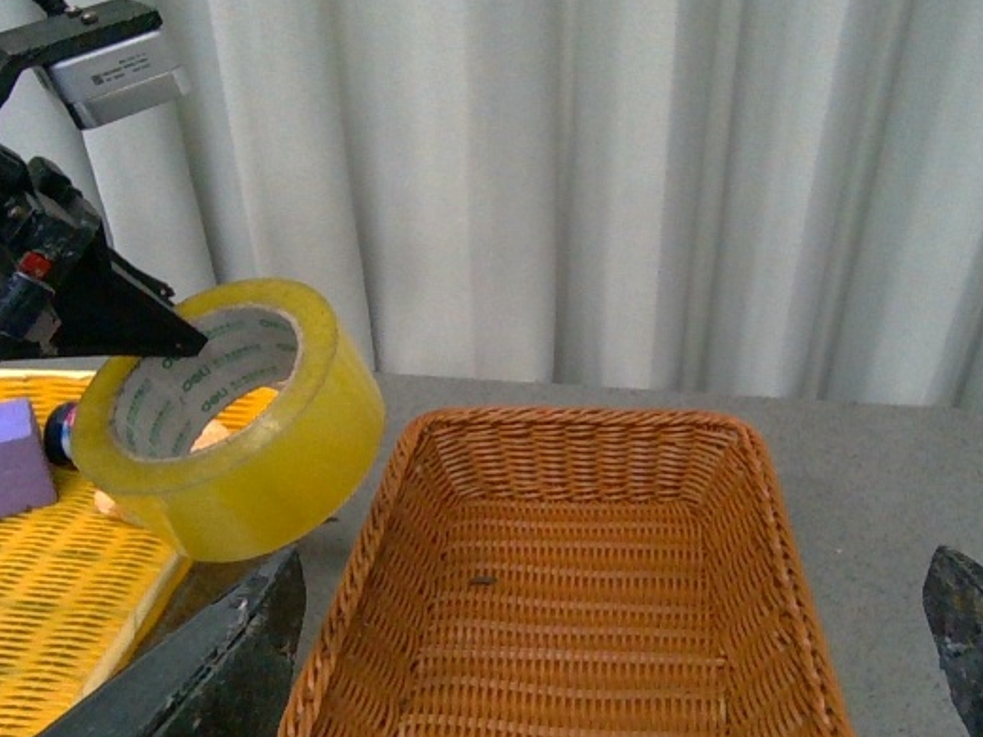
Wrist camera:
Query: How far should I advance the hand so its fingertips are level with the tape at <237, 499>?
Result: 0.144 meters
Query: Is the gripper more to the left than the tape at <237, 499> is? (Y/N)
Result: N
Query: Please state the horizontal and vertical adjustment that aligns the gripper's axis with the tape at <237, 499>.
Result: 0.119 meters to the left and 0.101 meters down
